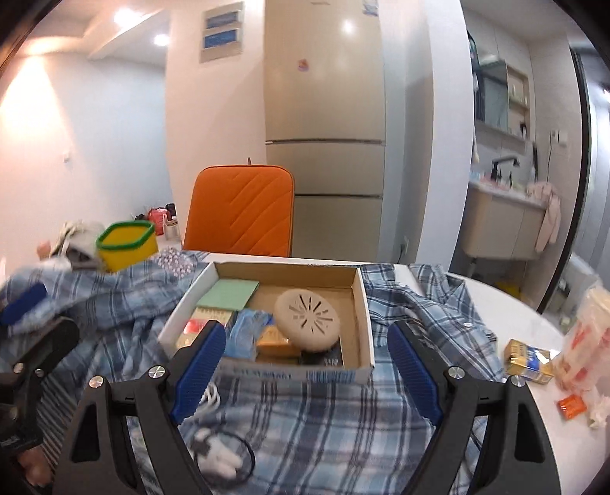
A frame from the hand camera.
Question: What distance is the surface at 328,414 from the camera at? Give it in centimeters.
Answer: 19.0

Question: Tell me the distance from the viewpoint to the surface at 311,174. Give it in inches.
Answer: 39.6

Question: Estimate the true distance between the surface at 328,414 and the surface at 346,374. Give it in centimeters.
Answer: 4.6

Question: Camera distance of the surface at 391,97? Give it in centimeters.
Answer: 123.1

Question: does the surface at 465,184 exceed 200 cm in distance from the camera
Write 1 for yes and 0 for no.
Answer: 0

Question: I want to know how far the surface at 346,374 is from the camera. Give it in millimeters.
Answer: 204

